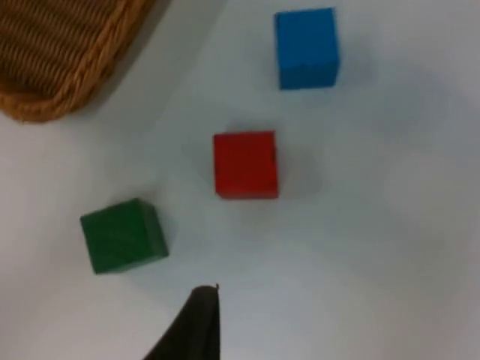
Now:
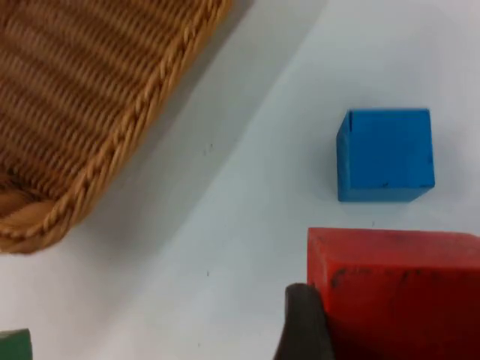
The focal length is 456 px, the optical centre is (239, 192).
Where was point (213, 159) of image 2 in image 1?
[181, 64]
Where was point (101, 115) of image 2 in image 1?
[93, 34]
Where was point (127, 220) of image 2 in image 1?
[117, 114]
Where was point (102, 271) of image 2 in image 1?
[100, 152]
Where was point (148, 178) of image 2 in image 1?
[132, 82]
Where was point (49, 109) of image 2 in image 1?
[53, 32]
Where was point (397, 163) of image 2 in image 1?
[311, 48]
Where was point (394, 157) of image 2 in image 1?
[309, 43]
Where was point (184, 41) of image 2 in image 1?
out of view
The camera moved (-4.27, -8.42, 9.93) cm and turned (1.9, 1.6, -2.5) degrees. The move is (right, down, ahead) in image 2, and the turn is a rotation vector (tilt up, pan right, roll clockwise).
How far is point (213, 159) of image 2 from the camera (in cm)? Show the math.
Same point in image 1: (181, 64)
Lens distortion: small
With the camera's turn undone = (181, 64) rotated by (-1.9, -1.6, 2.5) degrees = (174, 77)
Disparity in y = 77 − 159 = -82 px
Pixels from centre = 77 − 192 = -115 px
Depth = (focal length × move down − pixels from centre × move ahead) ÷ disparity = (456 × (-8.42) − (-115) × 9.93) ÷ (-82) = (-3839.52 − (-1141.95)) ÷ (-82) = -2697.57 ÷ (-82) = 32.9 cm
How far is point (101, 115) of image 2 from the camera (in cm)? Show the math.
Same point in image 1: (93, 34)
Lens distortion: small
With the camera's turn undone = (93, 34) rotated by (-1.9, -1.6, 2.5) degrees = (87, 43)
Disparity in y = 43 − 115 = -72 px
Pixels from centre = 43 − 192 = -149 px
Depth = (focal length × move down − pixels from centre × move ahead) ÷ disparity = (456 × (-8.42) − (-149) × 9.93) ÷ (-72) = (-3839.52 − (-1479.57)) ÷ (-72) = -2359.95 ÷ (-72) = 32.8 cm
